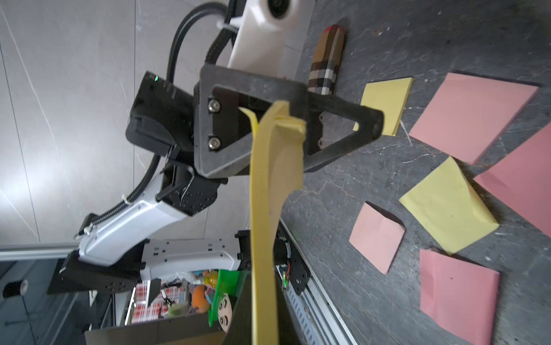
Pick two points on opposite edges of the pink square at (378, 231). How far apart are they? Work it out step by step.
Physical size ≈ 7.3 cm
Edges: (364, 256), (387, 218)
Size in the image = √((387 − 364)² + (256 − 218)²) = 44 px
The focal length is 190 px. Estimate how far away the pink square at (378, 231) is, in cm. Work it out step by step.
Distance from the camera = focal length × physical size / size in the image = 190 × 7.3 / 44 = 31.5 cm
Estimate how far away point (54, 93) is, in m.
0.469
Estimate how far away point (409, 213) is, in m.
0.264
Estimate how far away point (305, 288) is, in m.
0.448
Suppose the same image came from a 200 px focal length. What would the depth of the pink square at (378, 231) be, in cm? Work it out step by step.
Distance from the camera = focal length × physical size / size in the image = 200 × 7.3 / 44 = 33.2 cm
